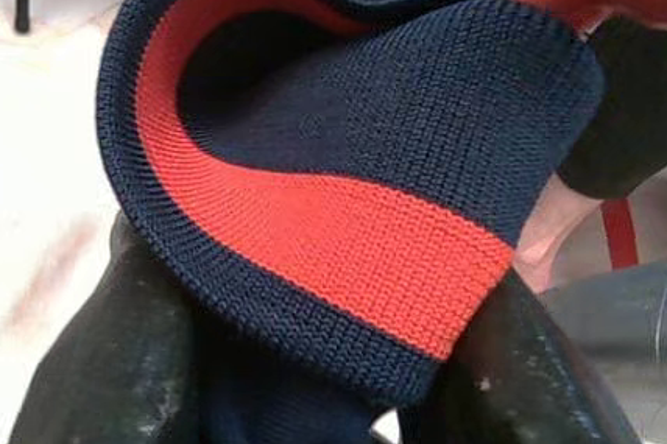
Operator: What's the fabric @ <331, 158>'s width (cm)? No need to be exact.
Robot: About 5 cm
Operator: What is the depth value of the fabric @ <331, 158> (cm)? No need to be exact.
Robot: About 7 cm
